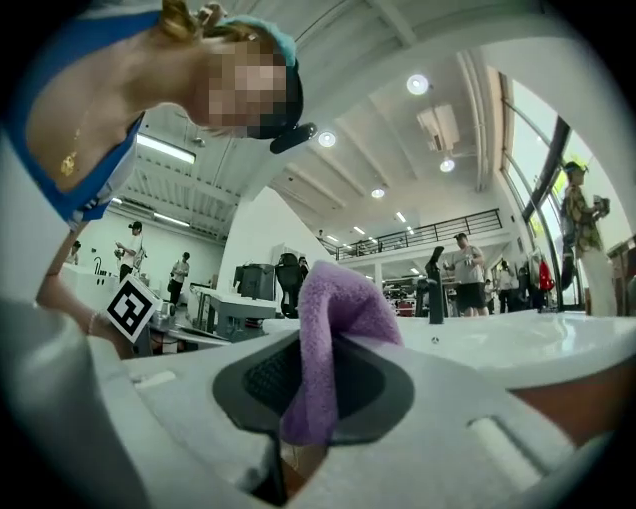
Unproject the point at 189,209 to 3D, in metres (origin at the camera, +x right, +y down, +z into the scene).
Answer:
(-3.921, -1.376, 3.695)

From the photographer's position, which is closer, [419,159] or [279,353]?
[279,353]

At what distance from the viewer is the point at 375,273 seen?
629.1 centimetres

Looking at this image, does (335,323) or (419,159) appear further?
(419,159)

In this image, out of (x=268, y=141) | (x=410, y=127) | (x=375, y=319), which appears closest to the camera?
(x=375, y=319)

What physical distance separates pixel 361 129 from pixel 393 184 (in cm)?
272.1

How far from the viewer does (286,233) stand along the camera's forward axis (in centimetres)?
429.0

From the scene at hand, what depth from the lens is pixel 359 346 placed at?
2.84 inches

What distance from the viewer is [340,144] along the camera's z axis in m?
4.330

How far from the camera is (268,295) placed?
97.74 inches

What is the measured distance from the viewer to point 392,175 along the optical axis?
5192 millimetres

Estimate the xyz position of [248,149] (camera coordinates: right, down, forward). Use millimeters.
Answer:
(-1136, -1716, 2048)

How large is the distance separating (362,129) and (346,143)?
69.1 centimetres

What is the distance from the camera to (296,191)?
18.807ft

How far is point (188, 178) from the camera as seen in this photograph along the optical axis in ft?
8.046

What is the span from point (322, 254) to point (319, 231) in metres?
1.916

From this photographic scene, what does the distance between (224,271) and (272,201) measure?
93.83 inches

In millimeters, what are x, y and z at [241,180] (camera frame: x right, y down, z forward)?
(-1586, -1535, 2756)

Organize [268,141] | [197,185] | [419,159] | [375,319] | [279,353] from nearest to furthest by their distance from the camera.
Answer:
[279,353]
[375,319]
[268,141]
[197,185]
[419,159]

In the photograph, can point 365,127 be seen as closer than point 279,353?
No

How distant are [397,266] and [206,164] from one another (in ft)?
23.330

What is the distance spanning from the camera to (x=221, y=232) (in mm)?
4700

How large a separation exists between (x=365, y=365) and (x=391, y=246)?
6.968 m
